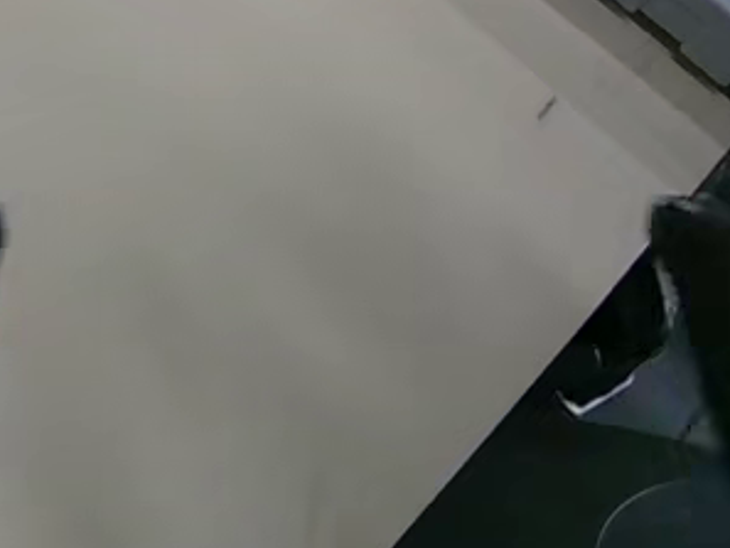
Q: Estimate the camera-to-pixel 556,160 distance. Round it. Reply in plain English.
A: 20 centimeters or so.
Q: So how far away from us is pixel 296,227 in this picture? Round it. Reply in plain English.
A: It's roughly 18 centimeters from the lens.
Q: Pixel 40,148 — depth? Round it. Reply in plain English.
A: 17 centimeters, roughly.
